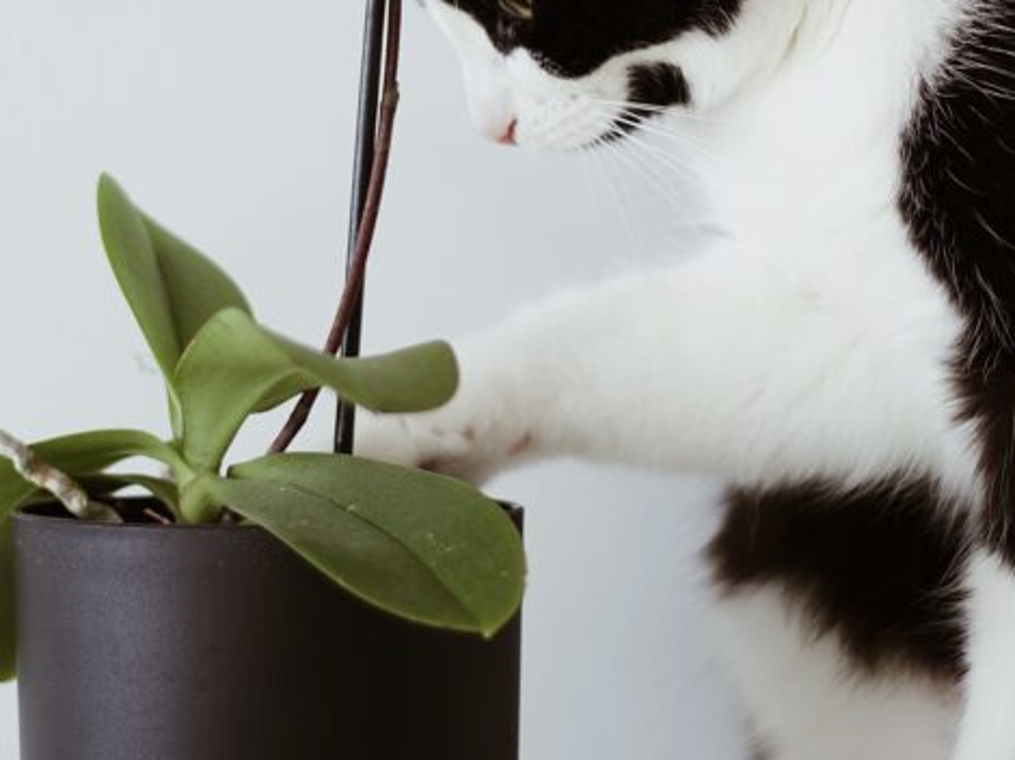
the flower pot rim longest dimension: 12 cm.
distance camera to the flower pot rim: 82 cm.
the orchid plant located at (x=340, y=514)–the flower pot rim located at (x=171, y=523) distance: 5 cm.
